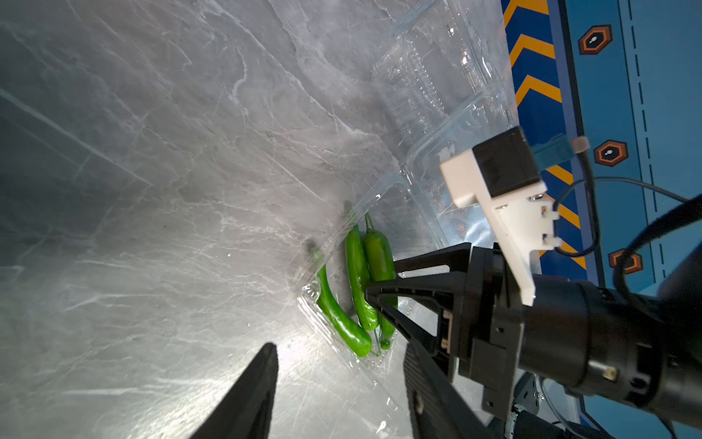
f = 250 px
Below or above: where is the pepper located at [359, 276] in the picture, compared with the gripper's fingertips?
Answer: In the picture, the pepper located at [359, 276] is above the gripper's fingertips.
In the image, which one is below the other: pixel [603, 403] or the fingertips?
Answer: In the image, pixel [603, 403] is below the fingertips.
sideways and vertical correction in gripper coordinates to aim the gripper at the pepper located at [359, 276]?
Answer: The gripper should go 14 mm right and 59 mm down.
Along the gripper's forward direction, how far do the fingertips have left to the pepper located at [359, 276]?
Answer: About 114 mm, forward only.
